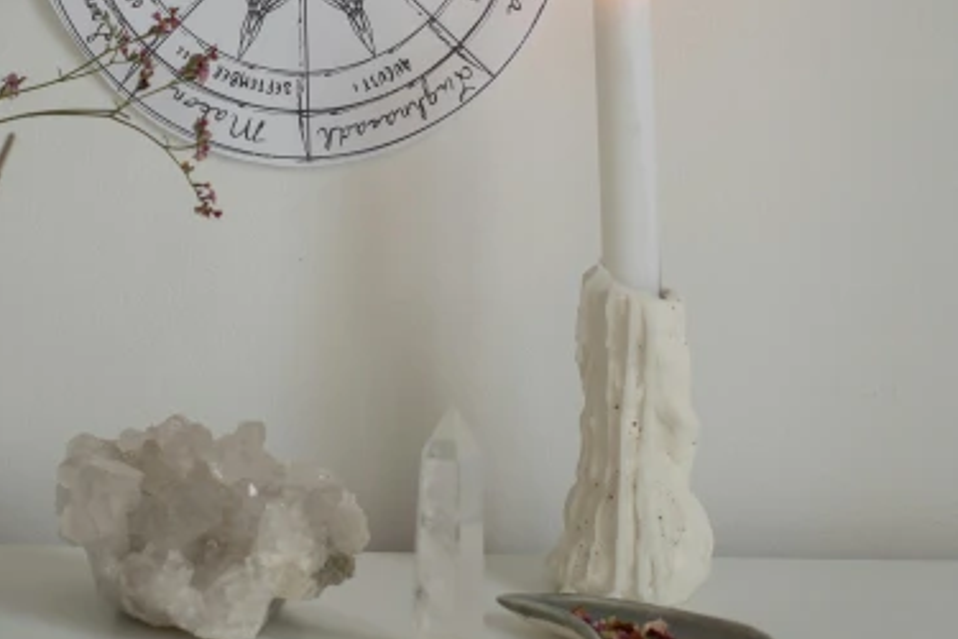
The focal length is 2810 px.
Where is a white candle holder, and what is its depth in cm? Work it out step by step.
Position in the image: (634, 453)
Endpoints: (629, 287), (637, 596)
Size in pixels = sqrt((637 - 629)**2 + (596 - 287)**2) = 309 px
Actual size ~ 12.0 cm
Depth = focal length * actual size / size in pixels = 2810 * 12.0 / 309 = 109.1 cm
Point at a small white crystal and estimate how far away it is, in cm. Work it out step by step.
Position in the image: (205, 525)
Endpoints: (60, 499), (358, 553)
Size in pixels = sqrt((358 - 60)**2 + (553 - 499)**2) = 303 px
Actual size ~ 11.4 cm
Depth = focal length * actual size / size in pixels = 2810 * 11.4 / 303 = 105.7 cm
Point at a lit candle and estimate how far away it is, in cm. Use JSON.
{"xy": [624, 118], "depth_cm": 109.3}
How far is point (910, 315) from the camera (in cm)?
120.4
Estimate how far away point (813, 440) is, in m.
1.21
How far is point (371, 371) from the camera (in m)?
1.21
